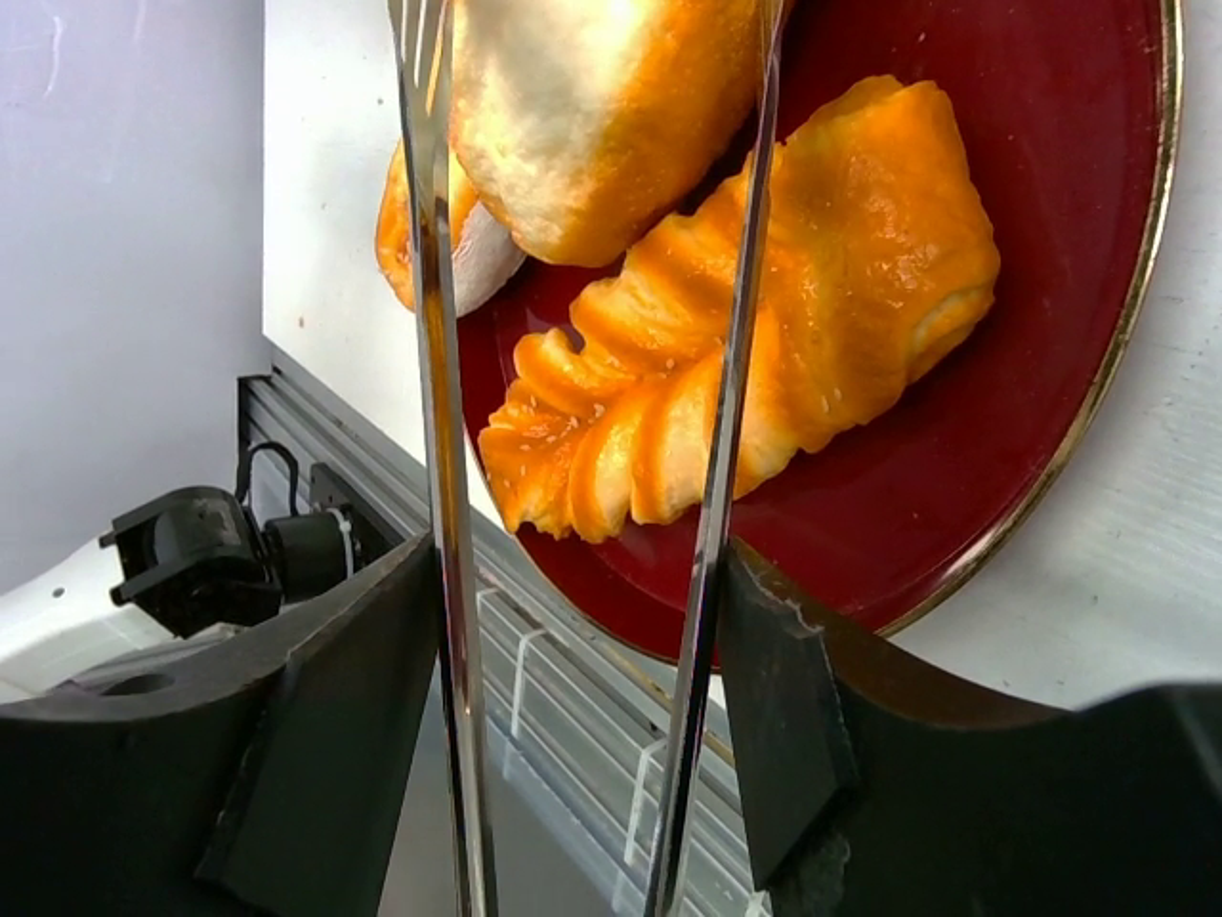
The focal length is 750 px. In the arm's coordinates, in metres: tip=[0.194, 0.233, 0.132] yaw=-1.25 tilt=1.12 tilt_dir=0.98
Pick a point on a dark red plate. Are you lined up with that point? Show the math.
Dark red plate: pixel (881, 520)
Going straight down, the gripper lands at: (893, 505)
Error right in the image ≈ -0.004 m
Error up in the image ≈ -0.005 m
Image right, in the arm's axes = (cos(yaw), sin(yaw)) = (cos(-1.25), sin(-1.25)) = (0.315, -0.949)
Image up, in the arm's axes = (-sin(yaw), cos(yaw)) = (0.949, 0.315)
Move = error right × image right + error up × image up = -0.004 × (0.315, -0.949) + (-0.005) × (0.949, 0.315) = (-0.006, 0.002) m
Goal = tip + move = (0.194, 0.233) + (-0.006, 0.002) = (0.188, 0.235) m
Distance to move = √((-0.006)² + 0.002²) = 0.006 m
Lined up (within 0.02 m)? 0.006 < 0.02, so yes
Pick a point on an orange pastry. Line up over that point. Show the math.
Orange pastry: pixel (881, 256)
Going straight down, the gripper lands at: (893, 505)
Error right in the image ≈ 0.018 m
Error up in the image ≈ 0.065 m
Image right, in the arm's axes = (cos(yaw), sin(yaw)) = (cos(-1.25), sin(-1.25)) = (0.315, -0.949)
Image up, in the arm's axes = (-sin(yaw), cos(yaw)) = (0.949, 0.315)
Move = error right × image right + error up × image up = 0.018 × (0.315, -0.949) + 0.065 × (0.949, 0.315) = (0.067, 0.003) m
Goal = tip + move = (0.194, 0.233) + (0.067, 0.003) = (0.261, 0.236) m
Distance to move = √(0.067² + 0.003²) = 0.067 m
Already lined up (within 0.02 m)? 0.067 ≥ 0.02, so no
